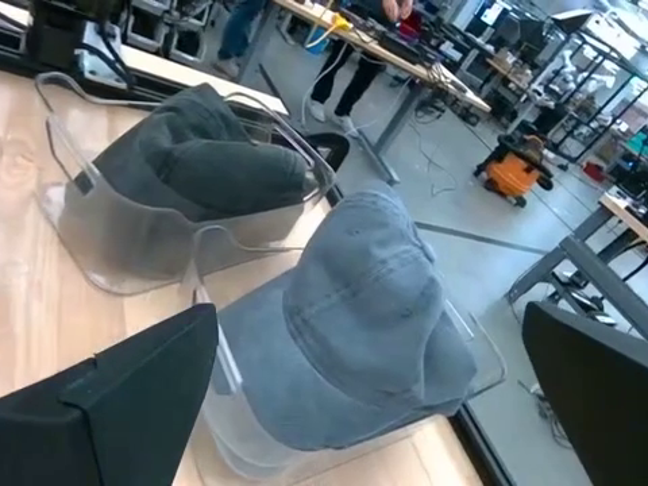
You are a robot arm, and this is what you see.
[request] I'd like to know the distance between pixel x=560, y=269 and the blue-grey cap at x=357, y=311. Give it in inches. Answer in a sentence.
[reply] Pixel x=560, y=269 and the blue-grey cap at x=357, y=311 sit about 105.7 in from each other.
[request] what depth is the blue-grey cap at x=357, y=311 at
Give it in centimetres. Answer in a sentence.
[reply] Along the camera's viewing axis, the blue-grey cap at x=357, y=311 is 30.2 cm out.
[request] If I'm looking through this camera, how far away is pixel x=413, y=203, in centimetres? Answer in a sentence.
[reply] Along the camera's viewing axis, pixel x=413, y=203 is 286.5 cm out.
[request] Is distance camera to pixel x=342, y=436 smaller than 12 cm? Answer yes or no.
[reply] no
